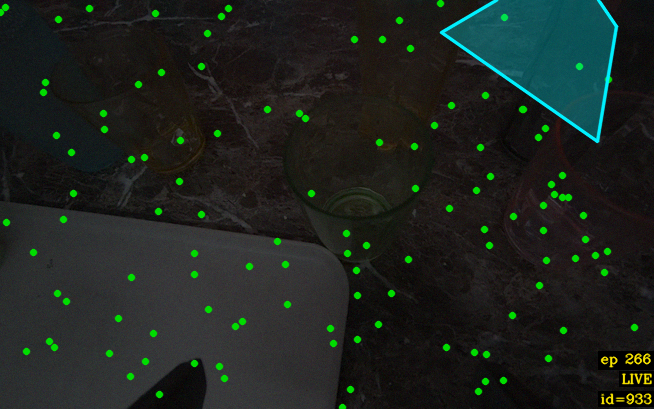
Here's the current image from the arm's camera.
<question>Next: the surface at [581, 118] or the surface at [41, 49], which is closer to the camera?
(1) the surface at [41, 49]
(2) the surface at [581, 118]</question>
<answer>(2) the surface at [581, 118]</answer>
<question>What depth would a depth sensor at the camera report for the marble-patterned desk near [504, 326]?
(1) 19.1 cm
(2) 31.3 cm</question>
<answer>(1) 19.1 cm</answer>
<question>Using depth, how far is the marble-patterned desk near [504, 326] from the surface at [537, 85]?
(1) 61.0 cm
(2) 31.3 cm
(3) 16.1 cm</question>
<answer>(3) 16.1 cm</answer>
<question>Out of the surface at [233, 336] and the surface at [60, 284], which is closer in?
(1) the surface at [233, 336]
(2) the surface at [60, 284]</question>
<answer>(1) the surface at [233, 336]</answer>
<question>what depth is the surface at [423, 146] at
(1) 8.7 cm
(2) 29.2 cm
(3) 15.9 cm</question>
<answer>(3) 15.9 cm</answer>
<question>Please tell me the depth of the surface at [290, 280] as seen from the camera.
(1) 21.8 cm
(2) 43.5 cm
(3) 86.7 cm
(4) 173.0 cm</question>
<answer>(1) 21.8 cm</answer>
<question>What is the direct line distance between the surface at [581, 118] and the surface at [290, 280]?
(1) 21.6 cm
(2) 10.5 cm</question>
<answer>(1) 21.6 cm</answer>
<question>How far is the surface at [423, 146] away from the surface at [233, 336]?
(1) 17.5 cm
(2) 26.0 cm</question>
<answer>(1) 17.5 cm</answer>
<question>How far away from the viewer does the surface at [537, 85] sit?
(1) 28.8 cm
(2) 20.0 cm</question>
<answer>(2) 20.0 cm</answer>
